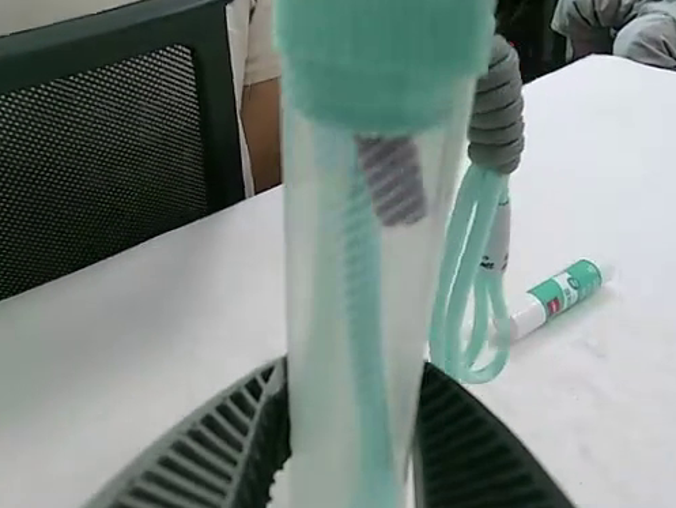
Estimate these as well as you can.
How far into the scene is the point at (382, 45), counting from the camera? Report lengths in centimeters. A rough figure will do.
Approx. 8 cm

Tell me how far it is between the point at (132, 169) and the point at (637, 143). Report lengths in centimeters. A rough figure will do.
Approx. 39 cm

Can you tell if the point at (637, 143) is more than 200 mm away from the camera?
Yes

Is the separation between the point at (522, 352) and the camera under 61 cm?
Yes

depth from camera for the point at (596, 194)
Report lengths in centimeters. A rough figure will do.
Approx. 43 cm

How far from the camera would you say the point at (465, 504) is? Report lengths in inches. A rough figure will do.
Approx. 4 in

